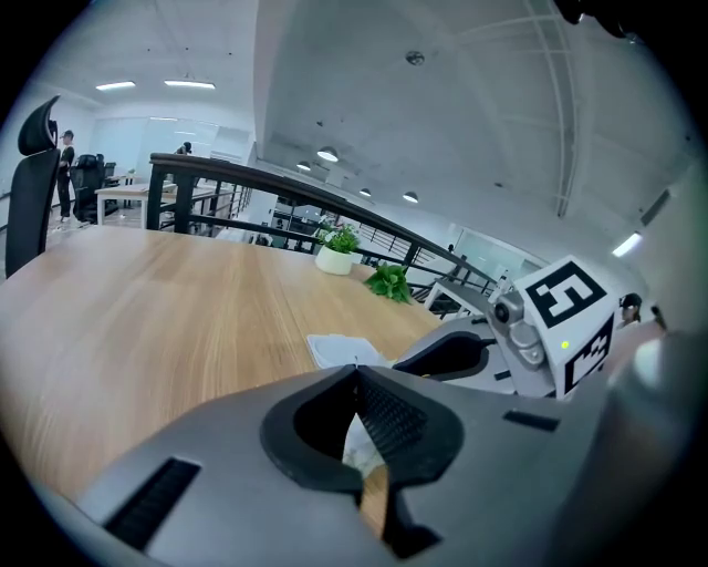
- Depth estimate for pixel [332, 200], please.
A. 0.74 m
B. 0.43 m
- A
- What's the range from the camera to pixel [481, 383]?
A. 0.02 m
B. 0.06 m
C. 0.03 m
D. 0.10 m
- D
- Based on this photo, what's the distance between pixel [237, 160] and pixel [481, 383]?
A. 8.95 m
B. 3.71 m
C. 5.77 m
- C
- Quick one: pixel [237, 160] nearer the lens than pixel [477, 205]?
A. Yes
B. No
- A
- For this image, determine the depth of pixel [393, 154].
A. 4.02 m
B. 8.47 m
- A
